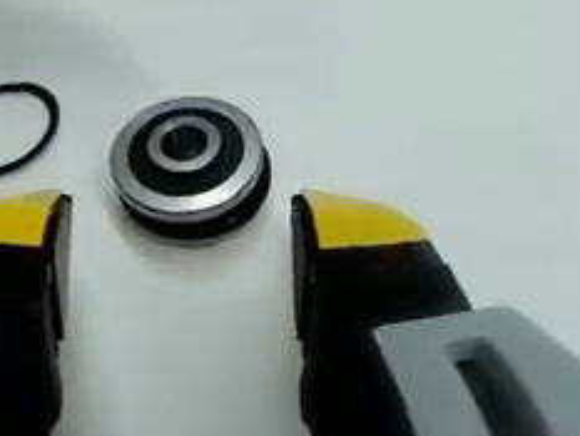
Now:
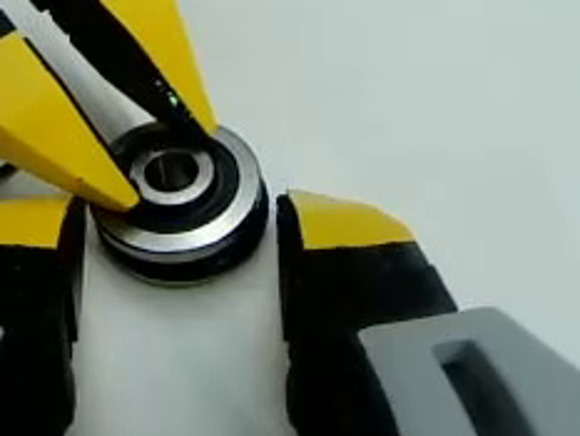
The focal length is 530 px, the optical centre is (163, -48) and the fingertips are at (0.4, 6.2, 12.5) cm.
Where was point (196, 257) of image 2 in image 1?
[206, 217]
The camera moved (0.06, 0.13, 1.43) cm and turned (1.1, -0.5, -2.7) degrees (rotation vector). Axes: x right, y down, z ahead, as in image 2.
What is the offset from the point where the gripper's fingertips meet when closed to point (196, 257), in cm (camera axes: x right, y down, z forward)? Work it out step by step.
In image 1: (206, 217)
Lens distortion: too large to triangulate
Estimated depth ≈ 10.1 cm
Right of the camera ≈ 0.7 cm
Down from the camera ≈ 6.6 cm
Offset = (right, down, depth) − fingertips = (0.7, 6.6, 10.1) − (0.4, 6.2, 12.5) = (0.3, 0.4, -2.4) cm
Would the fingertips close on that exact spot? yes
